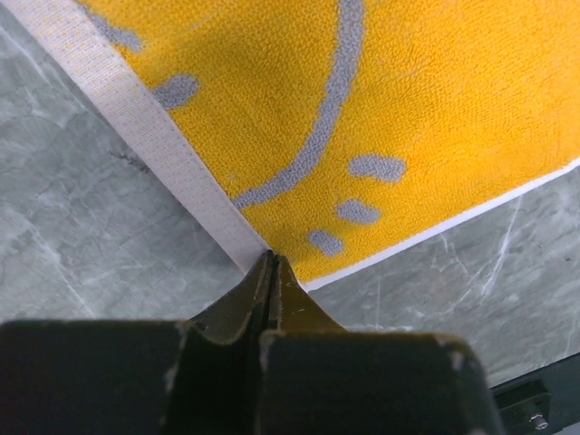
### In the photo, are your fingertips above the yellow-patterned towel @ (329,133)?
no

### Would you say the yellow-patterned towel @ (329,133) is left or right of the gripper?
right

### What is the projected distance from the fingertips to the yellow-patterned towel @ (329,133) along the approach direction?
0.019 metres

